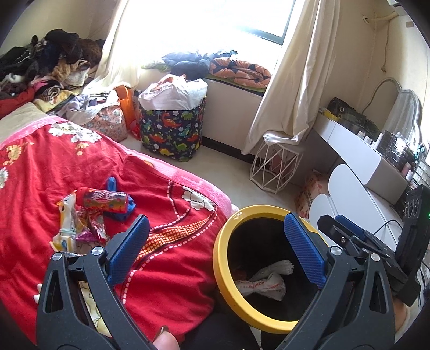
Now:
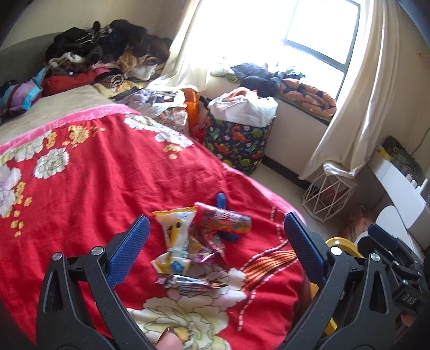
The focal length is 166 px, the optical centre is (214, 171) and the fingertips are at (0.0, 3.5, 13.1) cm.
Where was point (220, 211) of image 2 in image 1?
[99, 191]
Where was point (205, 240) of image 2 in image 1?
[89, 220]
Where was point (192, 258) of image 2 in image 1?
[75, 236]
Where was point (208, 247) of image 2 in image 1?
[89, 226]
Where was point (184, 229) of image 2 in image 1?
[68, 211]
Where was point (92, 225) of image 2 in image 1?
[18, 222]
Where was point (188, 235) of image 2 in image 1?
[73, 217]
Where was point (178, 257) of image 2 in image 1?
[65, 236]
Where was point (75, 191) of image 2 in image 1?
[10, 200]
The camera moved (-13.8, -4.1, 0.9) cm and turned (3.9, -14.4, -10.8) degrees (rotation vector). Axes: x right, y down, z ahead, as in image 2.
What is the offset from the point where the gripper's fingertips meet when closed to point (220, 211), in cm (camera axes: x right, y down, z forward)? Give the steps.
In image 1: (99, 191)
Lens distortion: too large to triangulate
Depth ≈ 24.2 cm
Right of the camera = (x − centre x) × depth ÷ focal length = (220 − 214) × 24.2 ÷ 166 = 0.9 cm
Down from the camera = (y − centre y) × depth ÷ focal length = (211 − 171) × 24.2 ÷ 166 = 5.8 cm
From the fingertips = (right, down, depth) − fingertips = (0.9, 5.8, 24.2) − (0.0, 3.5, 13.1) = (0.9, 2.3, 11.1) cm
Between the fingers? no
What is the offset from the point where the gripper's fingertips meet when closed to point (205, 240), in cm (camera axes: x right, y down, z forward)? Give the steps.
In image 1: (89, 220)
Lens distortion: too large to triangulate
Depth ≈ 22.2 cm
Right of the camera ≈ -1.2 cm
Down from the camera ≈ 9.8 cm
From the fingertips = (right, down, depth) − fingertips = (-1.2, 9.8, 22.2) − (0.0, 3.5, 13.1) = (-1.2, 6.3, 9.1) cm
Between the fingers? no
